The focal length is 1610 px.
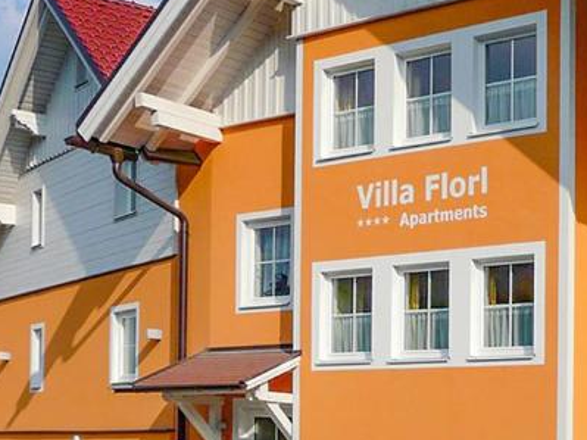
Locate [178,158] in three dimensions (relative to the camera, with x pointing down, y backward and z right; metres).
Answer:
(-0.93, -24.28, -1.71)

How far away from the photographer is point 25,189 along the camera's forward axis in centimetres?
3129

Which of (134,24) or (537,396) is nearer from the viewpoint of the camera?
(537,396)

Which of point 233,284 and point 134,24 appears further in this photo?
point 134,24

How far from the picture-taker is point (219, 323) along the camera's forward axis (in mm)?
23496

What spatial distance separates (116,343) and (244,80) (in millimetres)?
5992

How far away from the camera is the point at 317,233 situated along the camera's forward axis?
21.4 meters

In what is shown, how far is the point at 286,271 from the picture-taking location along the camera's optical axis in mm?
22837

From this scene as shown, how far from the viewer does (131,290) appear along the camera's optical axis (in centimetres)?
2657

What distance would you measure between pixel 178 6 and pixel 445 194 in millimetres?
4874

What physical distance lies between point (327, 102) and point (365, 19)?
130 centimetres

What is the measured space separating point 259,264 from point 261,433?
244cm

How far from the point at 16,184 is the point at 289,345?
11.0 m

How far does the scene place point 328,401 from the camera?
21035 mm

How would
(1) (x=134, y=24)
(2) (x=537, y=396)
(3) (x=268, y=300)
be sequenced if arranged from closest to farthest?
(2) (x=537, y=396) → (3) (x=268, y=300) → (1) (x=134, y=24)

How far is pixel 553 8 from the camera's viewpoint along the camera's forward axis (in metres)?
18.8

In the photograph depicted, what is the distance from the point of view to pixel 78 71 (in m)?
29.0

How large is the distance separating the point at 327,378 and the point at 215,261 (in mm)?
3344

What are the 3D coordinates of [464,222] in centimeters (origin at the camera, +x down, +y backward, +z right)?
(4, -1956, 208)

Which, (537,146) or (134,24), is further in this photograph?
(134,24)

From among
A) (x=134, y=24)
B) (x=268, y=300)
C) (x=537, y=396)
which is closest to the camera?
(x=537, y=396)

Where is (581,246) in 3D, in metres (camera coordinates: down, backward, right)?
(0.31, -18.53, 3.34)

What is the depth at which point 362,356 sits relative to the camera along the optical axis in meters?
20.7
